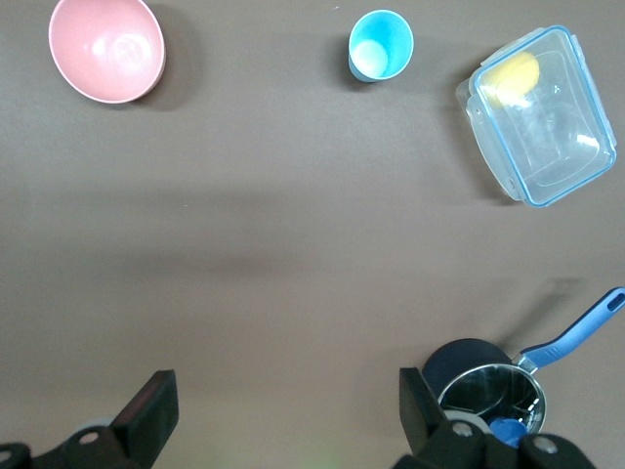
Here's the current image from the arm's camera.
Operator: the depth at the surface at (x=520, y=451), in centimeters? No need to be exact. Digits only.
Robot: 10
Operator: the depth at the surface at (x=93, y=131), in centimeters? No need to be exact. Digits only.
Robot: 54
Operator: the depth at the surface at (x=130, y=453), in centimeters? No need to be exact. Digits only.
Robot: 11
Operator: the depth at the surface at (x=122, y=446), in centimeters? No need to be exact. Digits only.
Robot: 11
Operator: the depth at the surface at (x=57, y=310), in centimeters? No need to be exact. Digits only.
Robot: 59
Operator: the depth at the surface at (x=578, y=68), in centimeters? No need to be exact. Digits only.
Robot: 49
